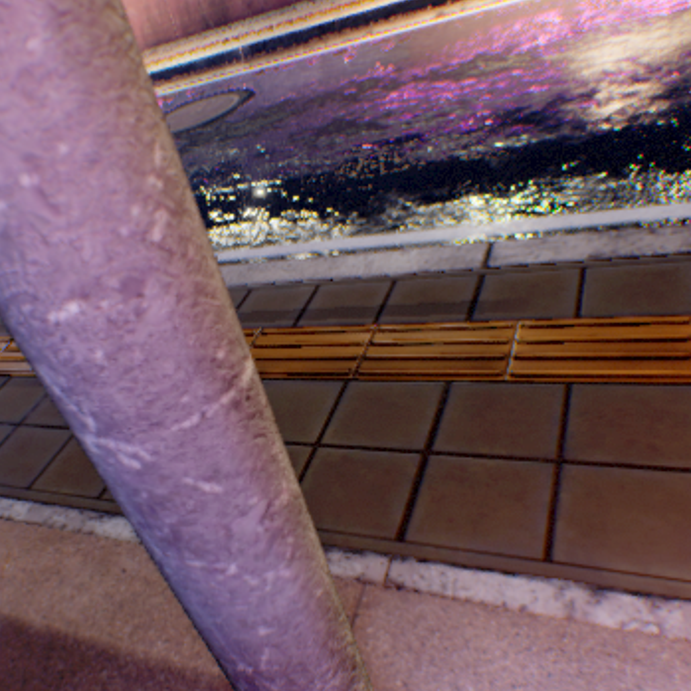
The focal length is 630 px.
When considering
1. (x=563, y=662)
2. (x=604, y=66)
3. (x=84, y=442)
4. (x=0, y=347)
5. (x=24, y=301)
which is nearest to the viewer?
(x=24, y=301)

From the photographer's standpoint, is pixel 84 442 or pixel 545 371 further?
pixel 545 371

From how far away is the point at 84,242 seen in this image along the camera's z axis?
463mm

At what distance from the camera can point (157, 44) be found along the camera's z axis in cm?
1141

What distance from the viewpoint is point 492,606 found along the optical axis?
1.44 metres

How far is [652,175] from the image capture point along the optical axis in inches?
138

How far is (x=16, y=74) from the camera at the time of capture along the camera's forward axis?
1.33 ft

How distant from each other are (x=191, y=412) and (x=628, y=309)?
1.99 metres

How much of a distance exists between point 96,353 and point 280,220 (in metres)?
3.81

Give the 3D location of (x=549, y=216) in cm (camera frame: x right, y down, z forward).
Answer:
(95, -59, 339)

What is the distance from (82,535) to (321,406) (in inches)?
35.5

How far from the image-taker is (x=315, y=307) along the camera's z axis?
274 centimetres

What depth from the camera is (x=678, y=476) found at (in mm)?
1659

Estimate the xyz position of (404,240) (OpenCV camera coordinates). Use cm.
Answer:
(28, -53, 356)

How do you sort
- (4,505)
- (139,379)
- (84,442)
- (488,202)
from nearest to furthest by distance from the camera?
(139,379) → (84,442) → (4,505) → (488,202)

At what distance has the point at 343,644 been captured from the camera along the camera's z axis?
0.87m

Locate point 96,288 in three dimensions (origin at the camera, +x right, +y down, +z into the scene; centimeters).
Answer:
(-20, -4, 48)

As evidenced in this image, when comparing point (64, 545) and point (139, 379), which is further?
point (64, 545)

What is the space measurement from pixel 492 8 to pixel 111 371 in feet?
26.4

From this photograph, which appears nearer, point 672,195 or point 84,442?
point 84,442

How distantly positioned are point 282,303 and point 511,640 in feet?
5.93

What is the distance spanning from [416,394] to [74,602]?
1.24 m

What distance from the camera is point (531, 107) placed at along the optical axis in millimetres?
4740
